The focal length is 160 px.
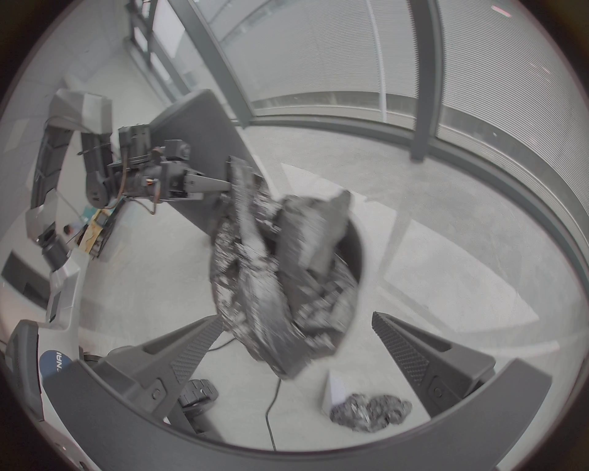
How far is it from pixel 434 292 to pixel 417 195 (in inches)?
12.13

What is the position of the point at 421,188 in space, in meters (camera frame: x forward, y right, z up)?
(0.433, 0.431, 0.161)

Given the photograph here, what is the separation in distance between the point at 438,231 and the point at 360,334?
0.348 metres

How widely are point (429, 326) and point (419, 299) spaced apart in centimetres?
6.7

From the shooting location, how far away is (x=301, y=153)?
74.2cm

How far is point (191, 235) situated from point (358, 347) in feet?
2.712

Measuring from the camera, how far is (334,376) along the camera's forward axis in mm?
274

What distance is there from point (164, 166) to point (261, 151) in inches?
33.46

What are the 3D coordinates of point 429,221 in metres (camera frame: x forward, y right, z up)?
(0.374, 0.395, 0.042)

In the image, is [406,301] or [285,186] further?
[285,186]

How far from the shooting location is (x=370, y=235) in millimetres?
420

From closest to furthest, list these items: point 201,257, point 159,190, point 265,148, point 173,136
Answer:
point 159,190 < point 173,136 < point 201,257 < point 265,148

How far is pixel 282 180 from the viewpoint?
66.8cm

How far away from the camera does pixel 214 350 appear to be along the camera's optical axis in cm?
38.8

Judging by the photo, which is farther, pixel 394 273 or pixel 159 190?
pixel 394 273

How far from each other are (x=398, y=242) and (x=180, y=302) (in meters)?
0.804

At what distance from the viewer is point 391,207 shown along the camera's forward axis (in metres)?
0.440

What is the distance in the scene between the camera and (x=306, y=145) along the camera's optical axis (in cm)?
77.3

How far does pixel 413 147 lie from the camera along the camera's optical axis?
18.57 inches

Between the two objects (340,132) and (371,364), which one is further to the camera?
(340,132)

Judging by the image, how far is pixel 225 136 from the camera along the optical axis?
0.343 meters

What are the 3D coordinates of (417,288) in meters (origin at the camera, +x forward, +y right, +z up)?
(0.310, 0.294, -0.126)

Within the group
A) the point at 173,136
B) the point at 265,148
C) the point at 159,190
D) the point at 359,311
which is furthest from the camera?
the point at 265,148
